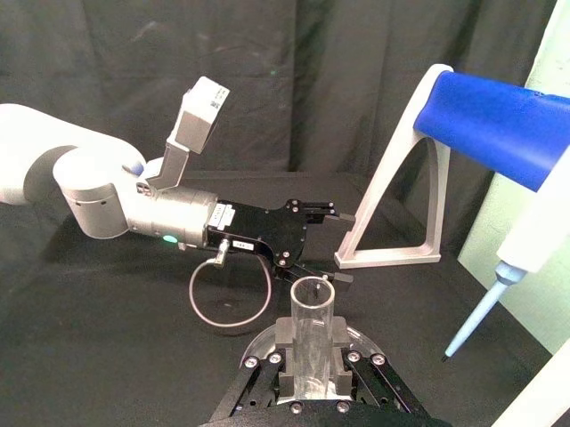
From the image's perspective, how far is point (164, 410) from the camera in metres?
0.304

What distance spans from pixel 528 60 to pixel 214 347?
796 mm

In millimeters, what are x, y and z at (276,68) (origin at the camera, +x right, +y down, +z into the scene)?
(-16, -292, 702)

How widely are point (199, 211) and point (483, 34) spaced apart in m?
0.684

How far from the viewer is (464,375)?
367 mm

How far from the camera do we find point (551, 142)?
26.2 centimetres

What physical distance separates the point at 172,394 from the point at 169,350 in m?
0.051

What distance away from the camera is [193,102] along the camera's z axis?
244mm

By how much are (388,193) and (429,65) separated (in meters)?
0.277

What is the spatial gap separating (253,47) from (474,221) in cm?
69.1

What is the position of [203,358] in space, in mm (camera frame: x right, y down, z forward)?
(-82, 146, 353)

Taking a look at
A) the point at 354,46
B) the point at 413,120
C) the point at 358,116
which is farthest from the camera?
the point at 358,116

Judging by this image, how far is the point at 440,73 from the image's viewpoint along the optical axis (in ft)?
1.286

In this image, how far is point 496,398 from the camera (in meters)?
0.346

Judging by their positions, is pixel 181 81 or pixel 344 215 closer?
pixel 344 215

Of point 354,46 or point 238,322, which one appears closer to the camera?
point 238,322

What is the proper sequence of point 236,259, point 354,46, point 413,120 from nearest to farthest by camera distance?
point 413,120, point 236,259, point 354,46

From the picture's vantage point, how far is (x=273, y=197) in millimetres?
699

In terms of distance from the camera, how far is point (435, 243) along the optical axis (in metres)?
0.530

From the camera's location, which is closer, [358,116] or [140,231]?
[140,231]

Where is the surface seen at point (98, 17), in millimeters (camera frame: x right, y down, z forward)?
(-338, -359, 632)

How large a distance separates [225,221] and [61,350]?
0.210 meters

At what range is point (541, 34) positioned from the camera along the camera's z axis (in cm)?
67.6
